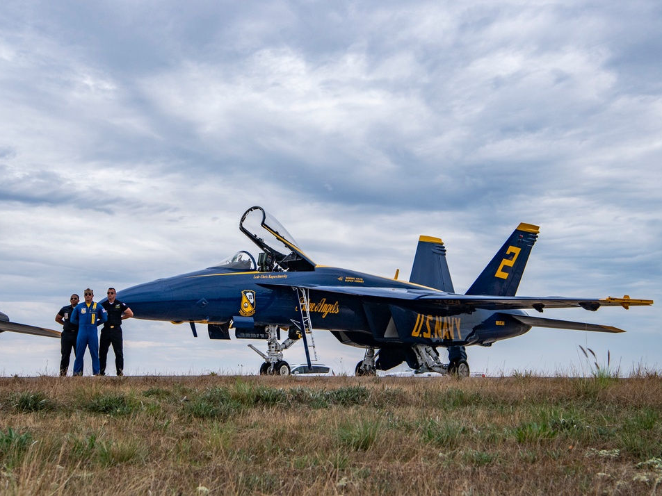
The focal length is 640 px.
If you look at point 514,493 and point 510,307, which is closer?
point 514,493

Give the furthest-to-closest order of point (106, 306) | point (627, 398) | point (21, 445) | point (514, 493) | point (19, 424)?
point (106, 306)
point (627, 398)
point (19, 424)
point (21, 445)
point (514, 493)

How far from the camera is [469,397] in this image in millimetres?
8967

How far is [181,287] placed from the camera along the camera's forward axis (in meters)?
15.8

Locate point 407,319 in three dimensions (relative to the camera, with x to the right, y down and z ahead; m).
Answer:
(2.29, 2.13, 19.05)

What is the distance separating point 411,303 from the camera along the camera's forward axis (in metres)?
19.0

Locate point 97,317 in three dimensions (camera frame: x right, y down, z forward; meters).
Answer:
(-4.90, 1.47, 13.45)

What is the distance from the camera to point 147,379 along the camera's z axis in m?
12.0

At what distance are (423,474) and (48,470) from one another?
2.73 meters

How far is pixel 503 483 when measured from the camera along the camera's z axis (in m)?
4.58

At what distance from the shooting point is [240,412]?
754 centimetres

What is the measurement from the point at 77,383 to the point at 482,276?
16.4 m

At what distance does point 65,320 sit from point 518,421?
408 inches

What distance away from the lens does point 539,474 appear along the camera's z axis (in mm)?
4847

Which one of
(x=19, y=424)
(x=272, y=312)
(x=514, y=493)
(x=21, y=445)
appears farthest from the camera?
(x=272, y=312)

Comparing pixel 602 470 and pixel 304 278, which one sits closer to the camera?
pixel 602 470

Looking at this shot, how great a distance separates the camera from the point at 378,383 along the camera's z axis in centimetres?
1169

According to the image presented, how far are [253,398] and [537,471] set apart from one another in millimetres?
4300

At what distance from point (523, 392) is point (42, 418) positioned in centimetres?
638

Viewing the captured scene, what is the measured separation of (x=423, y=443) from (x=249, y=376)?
25.9 feet

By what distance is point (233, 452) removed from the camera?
5.31 meters

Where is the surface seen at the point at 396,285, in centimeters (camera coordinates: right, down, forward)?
(206, 121, 2029)

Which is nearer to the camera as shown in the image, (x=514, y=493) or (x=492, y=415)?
(x=514, y=493)
